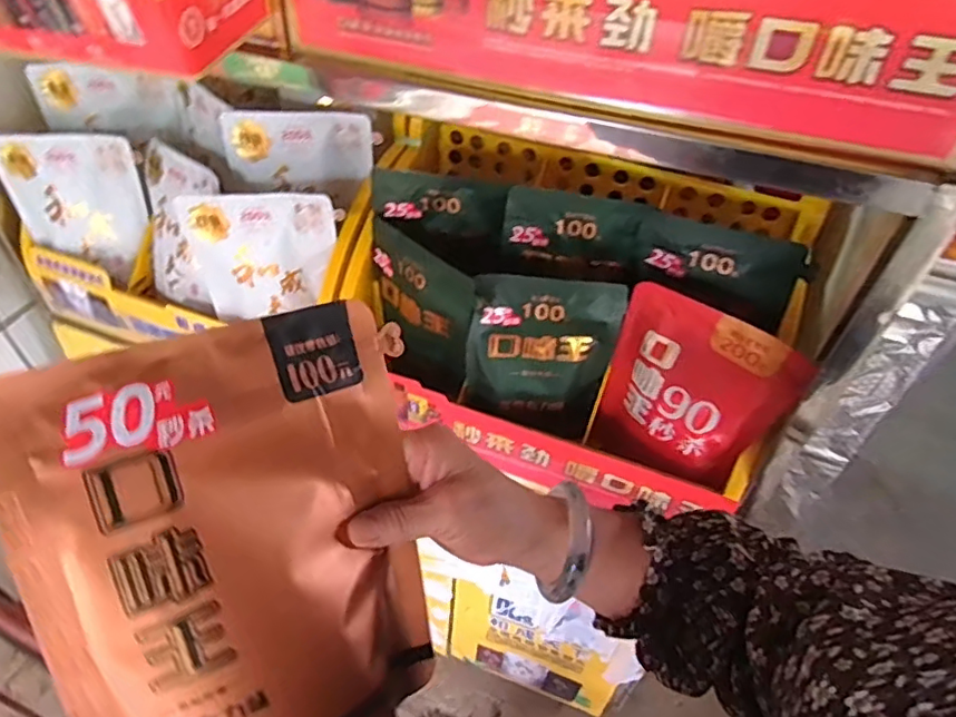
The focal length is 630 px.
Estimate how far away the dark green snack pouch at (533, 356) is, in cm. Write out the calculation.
Edge pixels: (568, 279), (547, 433)
Physical size ≈ 16.8 cm
Size in pixels = sqrt((568 - 547)^2 + (433 - 279)^2) = 155 px
Depth = focal length * physical size / size in pixels = 630 * 16.8 / 155 = 68.3 cm
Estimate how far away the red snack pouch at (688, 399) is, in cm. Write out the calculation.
Edge pixels: (622, 321), (808, 386)
Physical size ≈ 20.1 cm
Size in pixels = sqrt((808 - 622)^2 + (386 - 321)^2) = 197 px
Depth = focal length * physical size / size in pixels = 630 * 20.1 / 197 = 64.3 cm
